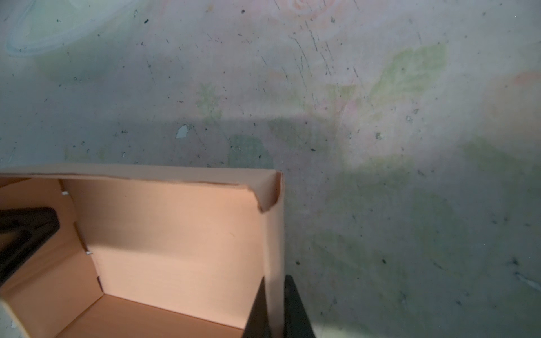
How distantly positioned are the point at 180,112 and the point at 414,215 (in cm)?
18.4

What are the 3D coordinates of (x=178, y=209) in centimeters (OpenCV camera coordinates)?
(-5.8, 1.8, 11.5)

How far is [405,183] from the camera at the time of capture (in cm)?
11.6

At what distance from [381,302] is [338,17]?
0.594 feet

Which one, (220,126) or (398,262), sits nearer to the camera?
(398,262)

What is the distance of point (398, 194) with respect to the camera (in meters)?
0.116

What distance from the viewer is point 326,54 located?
0.139 meters

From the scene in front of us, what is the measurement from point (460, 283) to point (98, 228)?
226 mm

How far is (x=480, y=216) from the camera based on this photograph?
10.6cm

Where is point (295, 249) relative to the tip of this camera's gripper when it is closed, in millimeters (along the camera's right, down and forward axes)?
(14, -6, 31)

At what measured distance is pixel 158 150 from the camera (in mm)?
161

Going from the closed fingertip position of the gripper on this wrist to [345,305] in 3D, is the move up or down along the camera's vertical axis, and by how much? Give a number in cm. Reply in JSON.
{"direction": "down", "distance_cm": 2.1}

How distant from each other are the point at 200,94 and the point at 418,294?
197 millimetres

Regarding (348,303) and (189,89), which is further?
(189,89)

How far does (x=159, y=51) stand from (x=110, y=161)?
0.104m

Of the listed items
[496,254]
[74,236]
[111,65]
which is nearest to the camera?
[496,254]

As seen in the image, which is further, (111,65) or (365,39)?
(111,65)

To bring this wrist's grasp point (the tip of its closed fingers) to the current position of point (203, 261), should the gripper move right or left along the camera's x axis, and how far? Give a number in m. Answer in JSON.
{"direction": "left", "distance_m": 0.044}

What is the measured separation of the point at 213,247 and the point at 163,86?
0.142 metres

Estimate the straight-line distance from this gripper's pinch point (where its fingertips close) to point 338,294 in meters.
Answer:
0.048

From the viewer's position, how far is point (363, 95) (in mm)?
129

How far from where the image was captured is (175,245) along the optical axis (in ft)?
0.401

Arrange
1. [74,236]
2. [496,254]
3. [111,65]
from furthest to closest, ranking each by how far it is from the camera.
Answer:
[111,65]
[74,236]
[496,254]

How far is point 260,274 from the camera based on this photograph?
111mm

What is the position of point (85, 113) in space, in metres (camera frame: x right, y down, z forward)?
(-0.187, -0.059, 0.187)

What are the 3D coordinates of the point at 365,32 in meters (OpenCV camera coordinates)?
(0.064, -0.096, 0.135)

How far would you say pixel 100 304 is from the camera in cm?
14.0
